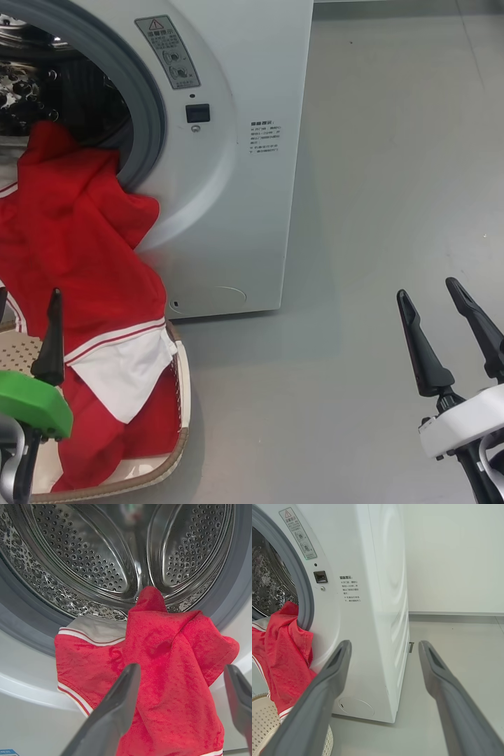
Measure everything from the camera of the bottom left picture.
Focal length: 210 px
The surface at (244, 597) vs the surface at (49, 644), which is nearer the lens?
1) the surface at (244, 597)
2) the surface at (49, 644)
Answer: 1
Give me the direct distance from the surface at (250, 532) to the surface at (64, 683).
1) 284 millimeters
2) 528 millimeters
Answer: 1
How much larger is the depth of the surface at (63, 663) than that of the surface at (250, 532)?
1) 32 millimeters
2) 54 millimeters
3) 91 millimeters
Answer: 3
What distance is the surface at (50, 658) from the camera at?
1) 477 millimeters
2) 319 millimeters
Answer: 2
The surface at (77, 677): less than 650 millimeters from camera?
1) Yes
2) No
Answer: 1
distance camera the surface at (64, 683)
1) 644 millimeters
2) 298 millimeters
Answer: 2
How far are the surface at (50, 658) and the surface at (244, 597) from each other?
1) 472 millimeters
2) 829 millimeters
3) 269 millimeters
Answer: 3
